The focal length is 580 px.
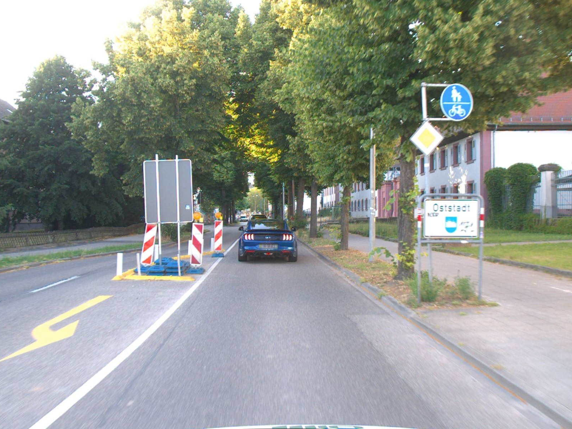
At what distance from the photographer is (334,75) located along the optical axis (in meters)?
11.5

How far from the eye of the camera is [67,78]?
43.2m

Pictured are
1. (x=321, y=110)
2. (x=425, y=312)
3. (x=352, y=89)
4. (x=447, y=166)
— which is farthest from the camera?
(x=447, y=166)

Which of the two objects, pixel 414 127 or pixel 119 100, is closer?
pixel 414 127

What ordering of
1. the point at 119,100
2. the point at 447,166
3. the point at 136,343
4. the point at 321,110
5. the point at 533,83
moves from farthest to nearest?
the point at 447,166 → the point at 119,100 → the point at 321,110 → the point at 533,83 → the point at 136,343

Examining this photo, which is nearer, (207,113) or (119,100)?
(119,100)

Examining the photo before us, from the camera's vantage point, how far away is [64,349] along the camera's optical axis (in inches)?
257

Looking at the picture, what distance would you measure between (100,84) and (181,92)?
4.17 m

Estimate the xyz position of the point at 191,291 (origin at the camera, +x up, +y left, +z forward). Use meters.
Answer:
(-1.45, 1.87, 11.42)

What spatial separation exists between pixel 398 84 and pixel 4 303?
7.94m

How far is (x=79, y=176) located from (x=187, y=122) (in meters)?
12.5

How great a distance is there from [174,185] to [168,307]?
649 centimetres

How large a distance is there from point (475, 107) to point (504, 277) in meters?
3.88

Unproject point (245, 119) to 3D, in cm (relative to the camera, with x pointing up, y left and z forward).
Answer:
(683, 308, 4348)

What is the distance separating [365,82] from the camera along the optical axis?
35.7 ft

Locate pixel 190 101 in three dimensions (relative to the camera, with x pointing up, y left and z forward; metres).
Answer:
(6.11, 5.41, 32.78)

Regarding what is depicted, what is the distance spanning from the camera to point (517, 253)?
1654 cm

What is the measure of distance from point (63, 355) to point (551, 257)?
42.1 ft

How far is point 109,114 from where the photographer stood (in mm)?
30457

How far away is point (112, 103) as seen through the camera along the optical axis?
30685mm

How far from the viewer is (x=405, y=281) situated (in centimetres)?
1132

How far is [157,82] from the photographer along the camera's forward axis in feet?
99.4

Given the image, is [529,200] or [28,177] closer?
[529,200]
